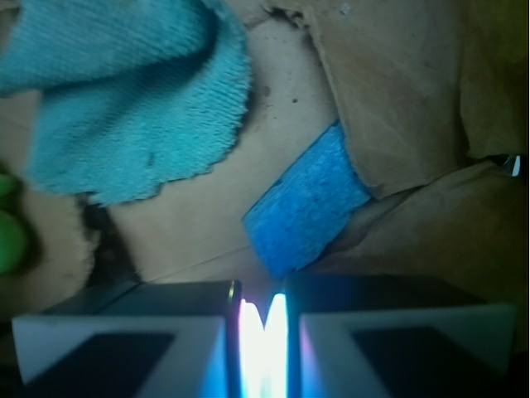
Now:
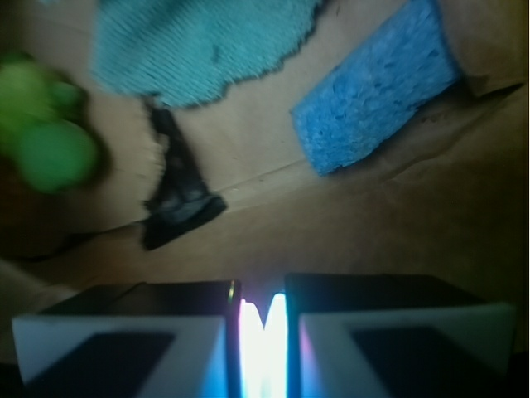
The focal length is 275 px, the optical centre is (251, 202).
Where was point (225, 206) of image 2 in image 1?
hidden
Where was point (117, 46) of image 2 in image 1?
[54, 151]
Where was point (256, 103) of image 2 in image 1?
[188, 201]
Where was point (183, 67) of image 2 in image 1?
[119, 169]
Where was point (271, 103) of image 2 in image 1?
[202, 201]
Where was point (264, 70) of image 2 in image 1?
[196, 174]
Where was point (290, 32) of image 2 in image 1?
[217, 145]
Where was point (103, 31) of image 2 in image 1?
[41, 136]
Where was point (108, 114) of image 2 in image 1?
[41, 205]
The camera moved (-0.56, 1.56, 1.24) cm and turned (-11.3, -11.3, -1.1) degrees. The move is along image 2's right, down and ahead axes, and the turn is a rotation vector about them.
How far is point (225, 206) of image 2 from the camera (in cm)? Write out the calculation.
In image 1: hidden, so can't triangulate
Estimated depth ~ 13.4 cm
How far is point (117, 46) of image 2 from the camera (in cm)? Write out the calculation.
In image 1: (54, 151)
Lens distortion: too large to triangulate
Estimated depth ~ 9.8 cm
